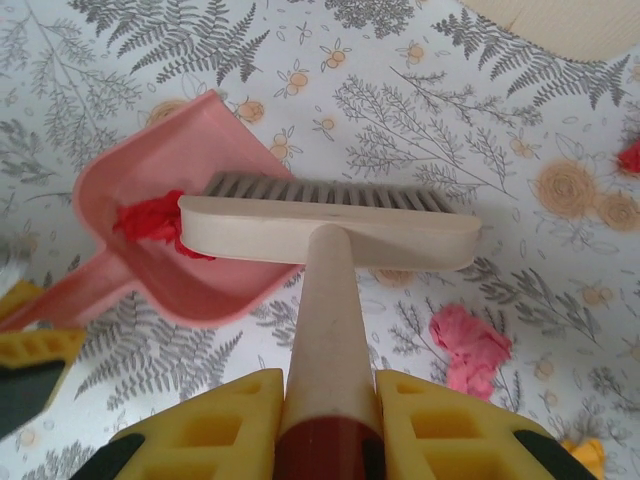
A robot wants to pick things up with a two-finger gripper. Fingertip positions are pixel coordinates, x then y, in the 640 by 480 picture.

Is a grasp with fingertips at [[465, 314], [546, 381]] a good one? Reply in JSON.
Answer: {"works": false, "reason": "finger_hits_object"}

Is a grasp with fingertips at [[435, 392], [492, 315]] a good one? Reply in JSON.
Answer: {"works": true}

